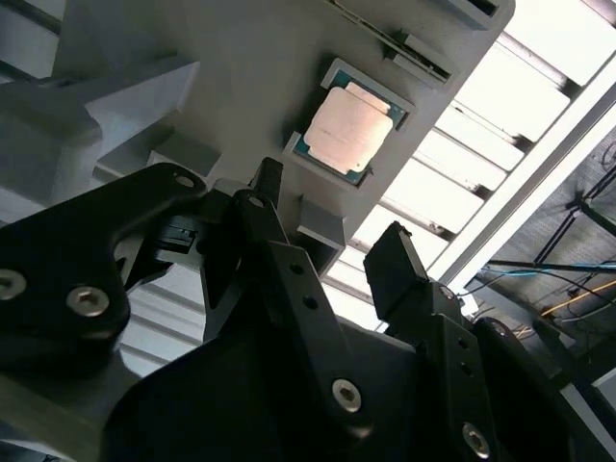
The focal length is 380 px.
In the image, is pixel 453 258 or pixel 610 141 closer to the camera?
pixel 453 258

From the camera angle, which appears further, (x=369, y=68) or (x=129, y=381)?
(x=369, y=68)

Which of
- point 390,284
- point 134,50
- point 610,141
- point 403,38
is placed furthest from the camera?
point 610,141

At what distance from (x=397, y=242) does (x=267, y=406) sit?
0.089 meters

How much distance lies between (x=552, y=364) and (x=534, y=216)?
2.341 feet

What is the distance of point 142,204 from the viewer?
89mm

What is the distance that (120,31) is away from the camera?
0.215 m

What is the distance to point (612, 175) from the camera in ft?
3.555

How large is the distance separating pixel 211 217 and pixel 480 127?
0.678 ft

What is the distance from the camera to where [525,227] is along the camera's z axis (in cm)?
120.6

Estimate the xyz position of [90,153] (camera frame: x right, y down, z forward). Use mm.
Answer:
(-65, -23, 115)

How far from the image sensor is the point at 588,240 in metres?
1.220

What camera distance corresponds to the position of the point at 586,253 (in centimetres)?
124.4

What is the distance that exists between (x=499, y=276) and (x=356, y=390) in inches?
49.50

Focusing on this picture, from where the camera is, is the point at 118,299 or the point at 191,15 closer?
the point at 118,299

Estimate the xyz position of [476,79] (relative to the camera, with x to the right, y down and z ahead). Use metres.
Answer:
(0.104, -0.091, 0.230)

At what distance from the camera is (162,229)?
9.8 cm

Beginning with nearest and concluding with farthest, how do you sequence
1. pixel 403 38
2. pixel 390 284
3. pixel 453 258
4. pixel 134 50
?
pixel 390 284 → pixel 403 38 → pixel 134 50 → pixel 453 258

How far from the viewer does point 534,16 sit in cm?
21.3

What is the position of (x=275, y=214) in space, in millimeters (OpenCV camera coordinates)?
(-9, -4, 111)

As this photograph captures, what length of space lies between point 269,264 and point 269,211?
0.092 ft

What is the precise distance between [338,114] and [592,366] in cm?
132.6

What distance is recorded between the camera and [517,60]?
0.224m
